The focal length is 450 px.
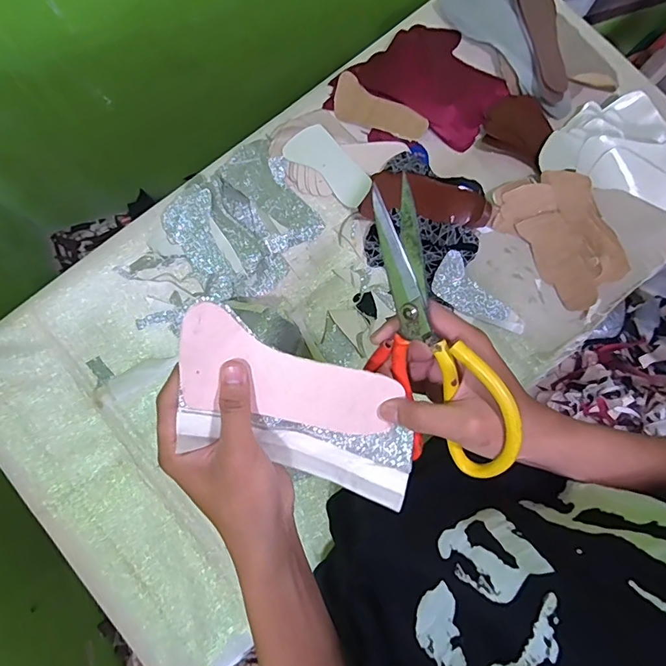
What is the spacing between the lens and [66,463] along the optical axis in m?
0.66

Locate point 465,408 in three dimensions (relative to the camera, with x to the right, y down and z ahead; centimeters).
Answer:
(8.8, 5.0, 30.2)

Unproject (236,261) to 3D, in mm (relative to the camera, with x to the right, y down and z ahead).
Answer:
(-148, -109, 699)

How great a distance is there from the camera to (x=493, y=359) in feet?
1.04

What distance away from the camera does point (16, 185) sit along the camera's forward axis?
1.29 metres

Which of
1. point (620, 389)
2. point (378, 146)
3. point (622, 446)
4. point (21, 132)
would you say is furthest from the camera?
point (620, 389)

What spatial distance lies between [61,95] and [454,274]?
3.198ft

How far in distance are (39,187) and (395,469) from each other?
1.45 metres

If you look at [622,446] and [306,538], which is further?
[306,538]

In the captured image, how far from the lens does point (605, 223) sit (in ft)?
2.33

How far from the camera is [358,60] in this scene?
80.3cm

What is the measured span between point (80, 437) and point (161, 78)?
936 millimetres

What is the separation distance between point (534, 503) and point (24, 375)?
703mm

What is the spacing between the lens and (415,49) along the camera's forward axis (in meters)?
0.77

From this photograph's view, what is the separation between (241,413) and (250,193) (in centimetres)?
52.0

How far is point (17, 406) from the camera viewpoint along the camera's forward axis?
0.67 metres

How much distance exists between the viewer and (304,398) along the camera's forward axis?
12.64 inches

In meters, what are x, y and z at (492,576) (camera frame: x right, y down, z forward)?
(0.093, 0.143, 0.266)

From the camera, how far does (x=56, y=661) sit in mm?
957

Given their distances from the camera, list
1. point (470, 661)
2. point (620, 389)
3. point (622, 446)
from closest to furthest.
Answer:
point (470, 661) < point (622, 446) < point (620, 389)

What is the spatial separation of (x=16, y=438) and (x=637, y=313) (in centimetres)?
170.3

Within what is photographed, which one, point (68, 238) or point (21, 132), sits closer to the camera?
point (21, 132)

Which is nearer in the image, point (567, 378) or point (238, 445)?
point (238, 445)
